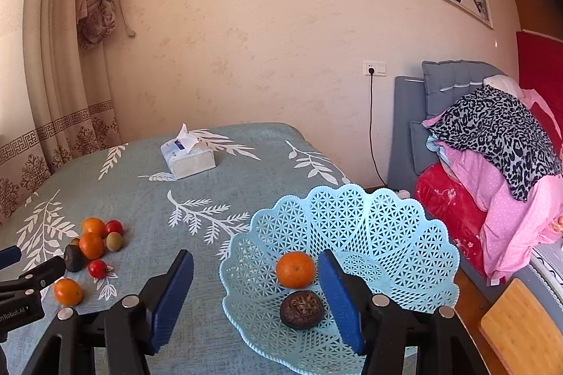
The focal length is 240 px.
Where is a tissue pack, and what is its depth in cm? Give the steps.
Location: (188, 155)
Endpoints: (171, 172), (202, 142)
Span in pixels = √((202 − 171)² + (172 − 142)²) = 43 px
True span ≈ 8.9 cm
Depth = focal length × true span ÷ span in pixels = 240 × 8.9 ÷ 43 = 49.7 cm
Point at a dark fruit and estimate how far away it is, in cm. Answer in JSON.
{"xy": [302, 309], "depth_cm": 18.4}
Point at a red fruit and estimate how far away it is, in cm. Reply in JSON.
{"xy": [97, 268], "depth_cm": 24.9}
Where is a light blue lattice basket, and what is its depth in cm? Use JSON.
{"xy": [380, 236], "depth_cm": 24.3}
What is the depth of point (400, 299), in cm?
18.0
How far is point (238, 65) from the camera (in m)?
1.129
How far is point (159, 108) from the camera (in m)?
1.175
